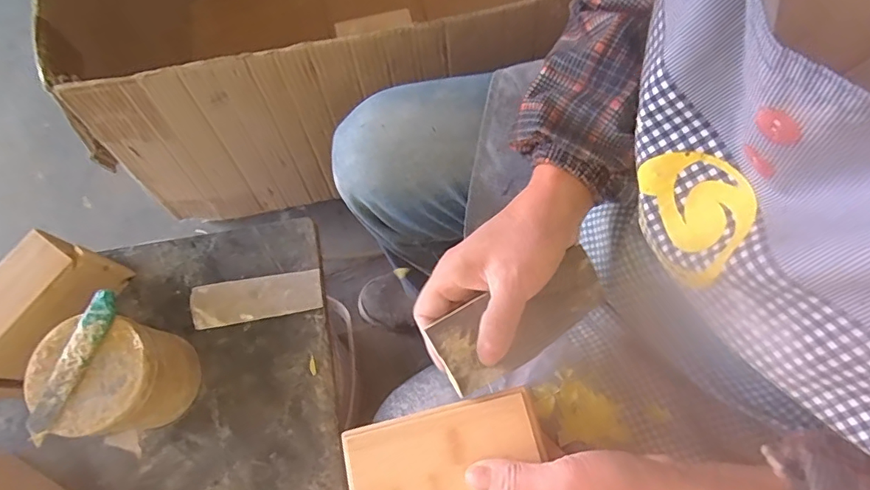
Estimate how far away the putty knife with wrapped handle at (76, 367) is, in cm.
35.2
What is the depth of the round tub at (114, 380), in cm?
39.4
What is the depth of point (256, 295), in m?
0.451
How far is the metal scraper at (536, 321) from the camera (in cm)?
33.7
